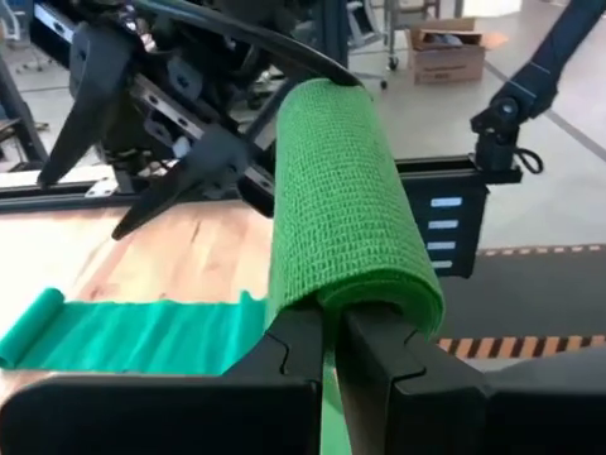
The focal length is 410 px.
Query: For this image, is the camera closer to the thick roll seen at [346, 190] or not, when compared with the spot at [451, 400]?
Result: nope
